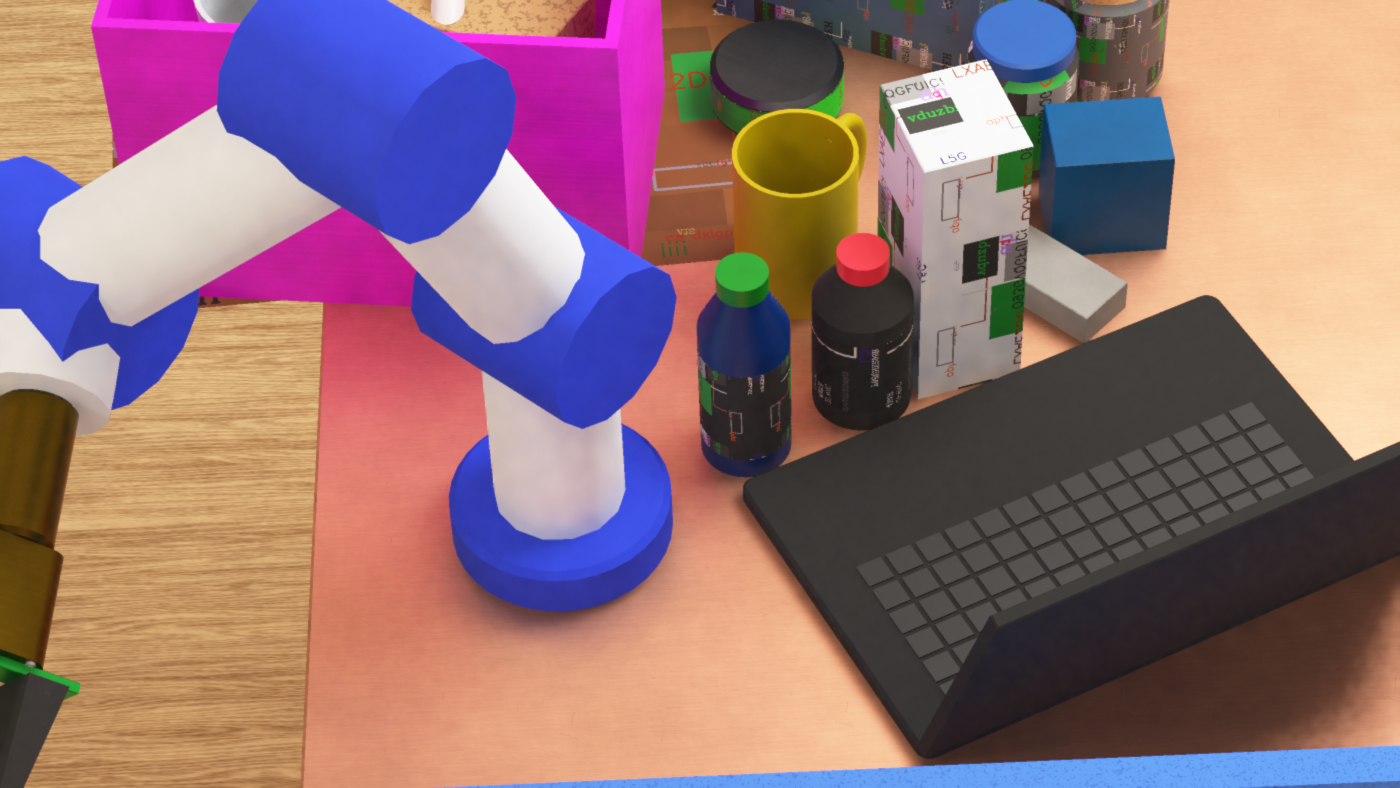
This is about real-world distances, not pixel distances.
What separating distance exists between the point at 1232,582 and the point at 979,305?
26.0cm

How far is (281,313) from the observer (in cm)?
316.6

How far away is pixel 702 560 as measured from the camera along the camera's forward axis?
2.079 meters

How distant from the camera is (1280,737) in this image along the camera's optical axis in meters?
1.985

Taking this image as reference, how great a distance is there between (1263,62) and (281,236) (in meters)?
0.809

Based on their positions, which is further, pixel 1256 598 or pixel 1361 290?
pixel 1361 290

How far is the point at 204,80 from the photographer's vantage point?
82.33 inches

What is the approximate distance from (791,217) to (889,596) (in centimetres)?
24.2

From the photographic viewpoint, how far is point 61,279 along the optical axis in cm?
183.3

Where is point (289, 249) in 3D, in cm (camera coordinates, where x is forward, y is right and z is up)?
(219.0, -24.6, 8.7)

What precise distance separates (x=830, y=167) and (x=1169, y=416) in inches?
10.05

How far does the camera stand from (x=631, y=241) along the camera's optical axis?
2.176 metres

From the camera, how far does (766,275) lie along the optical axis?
2.028 metres

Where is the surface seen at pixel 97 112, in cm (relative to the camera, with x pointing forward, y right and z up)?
(334.1, -55.2, 25.8)

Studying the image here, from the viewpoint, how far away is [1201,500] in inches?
81.98

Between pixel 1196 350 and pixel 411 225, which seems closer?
pixel 411 225

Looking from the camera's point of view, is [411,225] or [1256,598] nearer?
[411,225]
